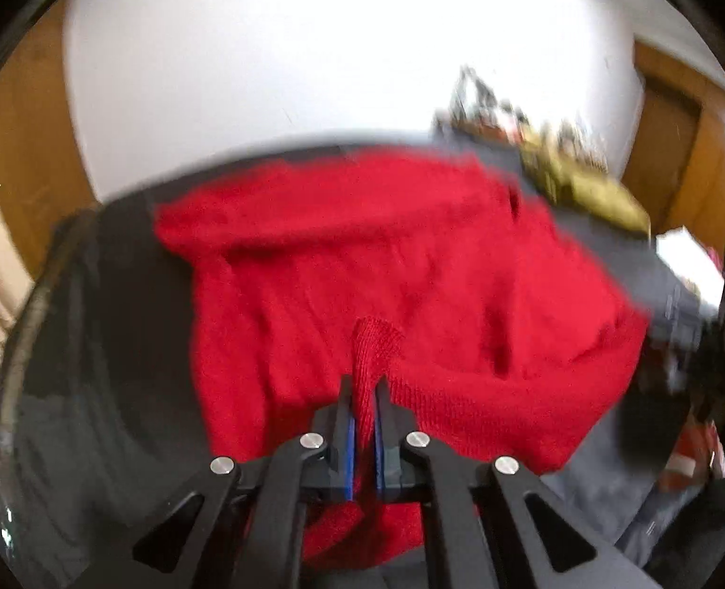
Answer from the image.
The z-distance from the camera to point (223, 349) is 20 centimetres.
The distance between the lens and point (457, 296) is 25 centimetres.
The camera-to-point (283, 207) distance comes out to 31 centimetres.
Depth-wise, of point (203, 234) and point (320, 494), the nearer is point (320, 494).
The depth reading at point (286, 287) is 24 centimetres.
